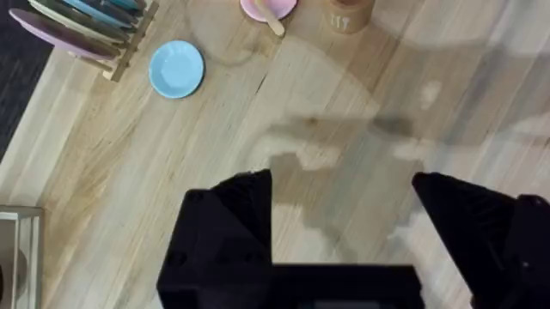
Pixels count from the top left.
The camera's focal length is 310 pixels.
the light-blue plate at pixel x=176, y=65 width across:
3 in
